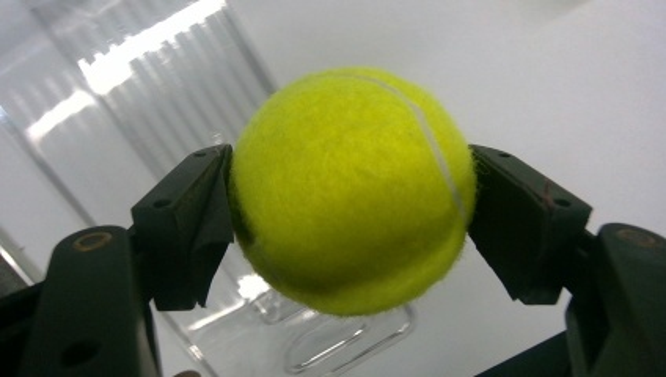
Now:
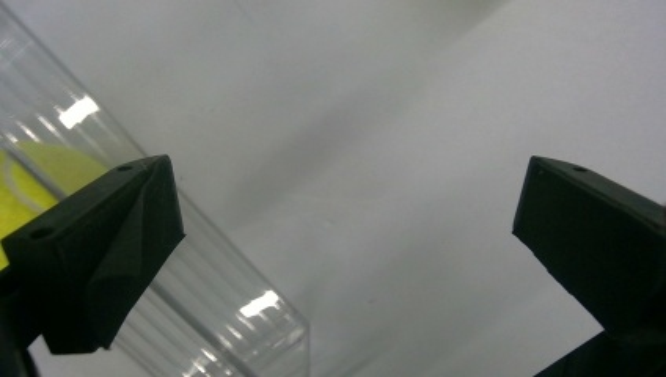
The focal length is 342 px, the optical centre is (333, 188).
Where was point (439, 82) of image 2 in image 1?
[518, 52]
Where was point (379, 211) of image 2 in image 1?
hidden
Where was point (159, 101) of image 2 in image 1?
[279, 33]
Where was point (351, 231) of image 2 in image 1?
hidden
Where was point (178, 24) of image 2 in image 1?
out of view
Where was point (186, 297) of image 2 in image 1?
hidden
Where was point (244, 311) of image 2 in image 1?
hidden
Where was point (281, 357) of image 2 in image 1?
hidden
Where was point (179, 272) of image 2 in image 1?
hidden
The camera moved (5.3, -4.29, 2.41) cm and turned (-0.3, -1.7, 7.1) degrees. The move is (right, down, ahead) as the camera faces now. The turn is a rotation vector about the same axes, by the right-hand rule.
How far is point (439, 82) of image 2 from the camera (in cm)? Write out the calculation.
Same point in image 1: (518, 52)
Lens distortion: small
Corrected for the turn = (518, 52) rotated by (0.3, 1.7, -7.1) degrees = (513, 25)
Parallax in x = 513 - 439 = 74 px
Pixels from centre = 513 - 333 = 180 px
Depth = (focal length * move right - pixels from centre * move ahead) / parallax = (342 * 5.3 - 180 * 2.41) / 74 = (1812.6 - 433.8) / 74 = 1378.8 / 74 = 18.6 cm
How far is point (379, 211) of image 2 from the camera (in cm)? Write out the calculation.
Same point in image 1: hidden, so can't triangulate
Estimated depth ~ 19.5 cm
